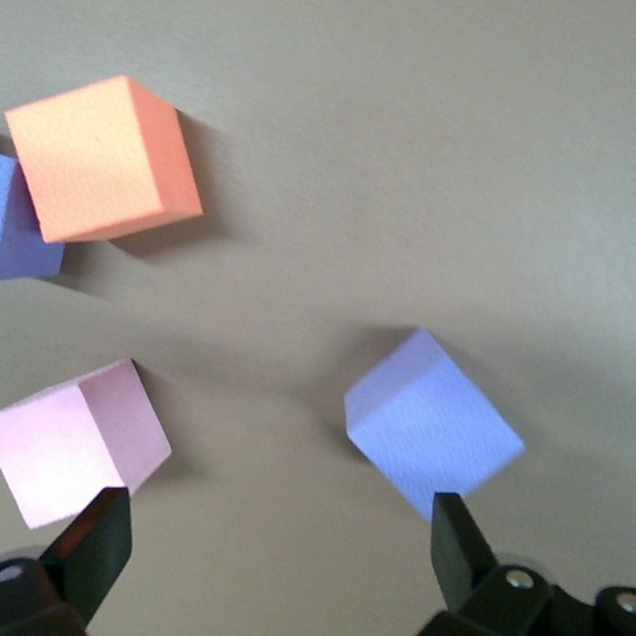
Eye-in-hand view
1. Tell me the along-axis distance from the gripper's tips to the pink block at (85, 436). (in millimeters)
89 mm in the pointing direction.
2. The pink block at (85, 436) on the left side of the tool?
yes
